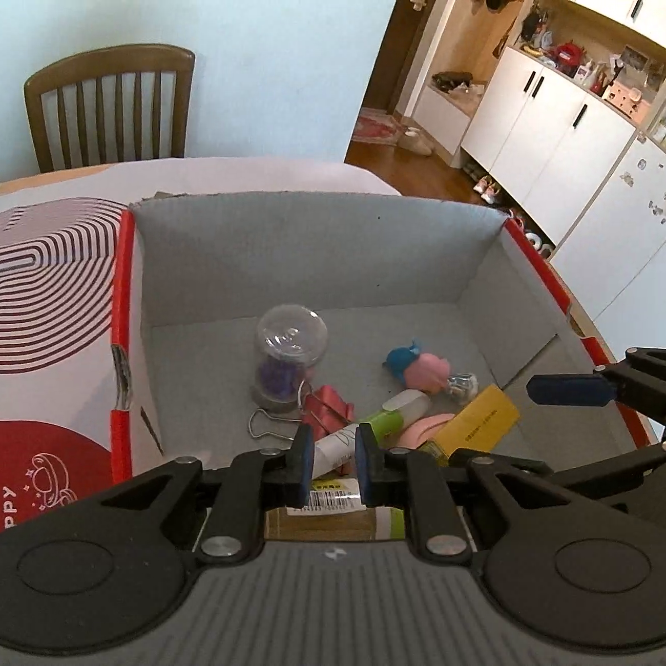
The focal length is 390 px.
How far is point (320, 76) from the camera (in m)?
0.927
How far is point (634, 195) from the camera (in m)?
1.235
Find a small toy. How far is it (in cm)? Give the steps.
Pixel: (428, 373)
Opposite edges: (422, 390), (441, 358)
Size in the image = √((441 − 422)² + (390 − 358)²) = 37 px
Real size ≈ 2.7 cm
Distance from the camera = focal length × real size / size in the image = 390 × 2.7 / 37 = 28.5 cm
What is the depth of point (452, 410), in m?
0.269
